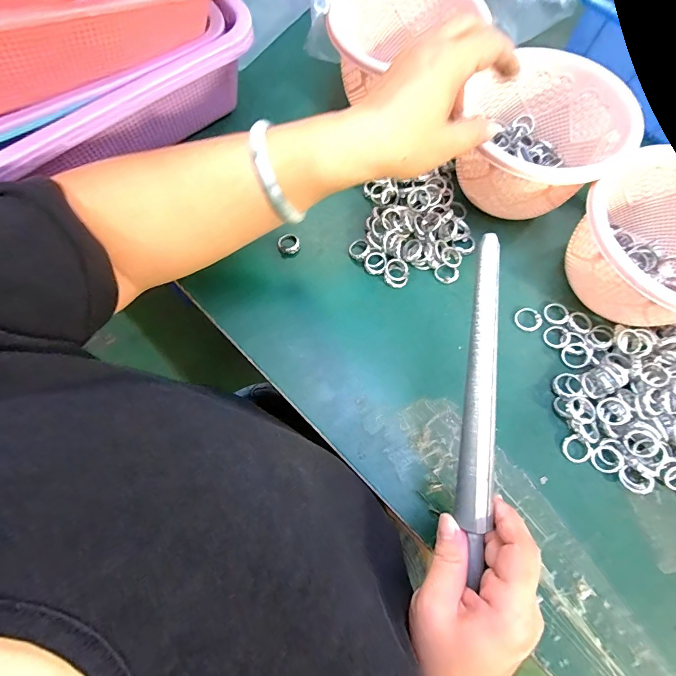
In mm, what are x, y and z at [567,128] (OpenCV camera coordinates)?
(226, -206, 369)

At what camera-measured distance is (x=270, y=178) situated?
0.779ft

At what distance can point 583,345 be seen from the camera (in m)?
0.333

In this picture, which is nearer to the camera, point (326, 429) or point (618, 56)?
point (326, 429)

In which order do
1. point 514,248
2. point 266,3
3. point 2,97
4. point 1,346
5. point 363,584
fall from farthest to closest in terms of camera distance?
point 266,3, point 514,248, point 2,97, point 363,584, point 1,346

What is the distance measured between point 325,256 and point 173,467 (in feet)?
0.807

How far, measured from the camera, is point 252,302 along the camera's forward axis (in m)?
0.343

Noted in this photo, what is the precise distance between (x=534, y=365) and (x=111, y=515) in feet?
1.063

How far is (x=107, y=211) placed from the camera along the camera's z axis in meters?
0.231

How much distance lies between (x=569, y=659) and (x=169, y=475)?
0.304 metres

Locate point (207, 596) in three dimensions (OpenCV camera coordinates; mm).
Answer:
(-50, 99, 143)

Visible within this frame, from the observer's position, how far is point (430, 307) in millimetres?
346

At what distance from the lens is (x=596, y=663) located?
262 mm

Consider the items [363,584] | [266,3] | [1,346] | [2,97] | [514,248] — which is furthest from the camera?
[266,3]

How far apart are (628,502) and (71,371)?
0.394 meters

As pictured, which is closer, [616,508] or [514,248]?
[616,508]

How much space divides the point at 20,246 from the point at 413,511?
11.91 inches

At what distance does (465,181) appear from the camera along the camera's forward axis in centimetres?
35.2

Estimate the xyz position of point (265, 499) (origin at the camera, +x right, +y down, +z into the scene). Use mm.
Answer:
(-35, 77, 179)

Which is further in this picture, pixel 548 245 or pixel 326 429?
pixel 548 245

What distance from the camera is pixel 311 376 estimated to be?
32.2 centimetres

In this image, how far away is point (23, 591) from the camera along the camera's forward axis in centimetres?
11.5

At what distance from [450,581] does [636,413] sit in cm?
20.9
